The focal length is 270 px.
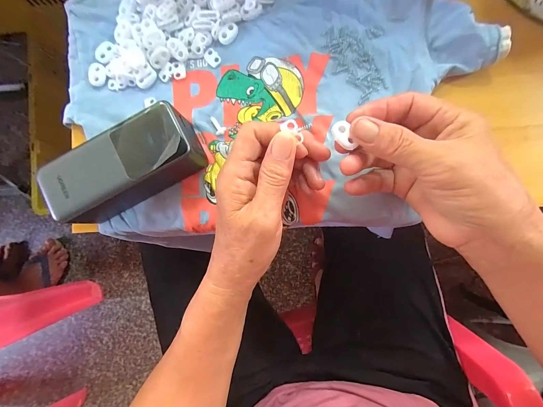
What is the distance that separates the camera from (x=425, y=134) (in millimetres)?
195

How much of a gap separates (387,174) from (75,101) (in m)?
0.310

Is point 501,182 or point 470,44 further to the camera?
point 470,44

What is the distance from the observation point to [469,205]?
0.541 ft

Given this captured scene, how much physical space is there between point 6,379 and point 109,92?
1056 millimetres

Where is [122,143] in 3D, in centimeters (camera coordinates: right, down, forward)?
(-12.3, -5.0, 22.4)

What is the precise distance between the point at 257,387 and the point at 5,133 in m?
1.145

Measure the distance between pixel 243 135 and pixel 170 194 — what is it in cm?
11.8

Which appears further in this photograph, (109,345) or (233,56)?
(109,345)

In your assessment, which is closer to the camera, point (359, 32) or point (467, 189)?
point (467, 189)

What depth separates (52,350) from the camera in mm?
825

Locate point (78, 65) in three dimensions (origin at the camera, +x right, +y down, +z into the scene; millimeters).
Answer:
(-201, -144, 283)

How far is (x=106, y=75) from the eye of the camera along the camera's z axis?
0.277 metres

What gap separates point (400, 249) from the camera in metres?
0.372

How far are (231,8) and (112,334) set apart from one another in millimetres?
909

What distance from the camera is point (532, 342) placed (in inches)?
8.29

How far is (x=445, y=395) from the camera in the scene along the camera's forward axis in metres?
0.325

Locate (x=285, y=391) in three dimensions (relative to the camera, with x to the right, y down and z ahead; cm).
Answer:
(1.7, 23.4, 33.7)

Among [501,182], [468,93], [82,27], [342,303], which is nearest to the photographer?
[501,182]

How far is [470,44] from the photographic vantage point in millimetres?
231

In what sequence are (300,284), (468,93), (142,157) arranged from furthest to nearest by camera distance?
(300,284) > (468,93) > (142,157)

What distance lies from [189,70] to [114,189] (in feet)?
0.469

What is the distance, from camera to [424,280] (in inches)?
14.04
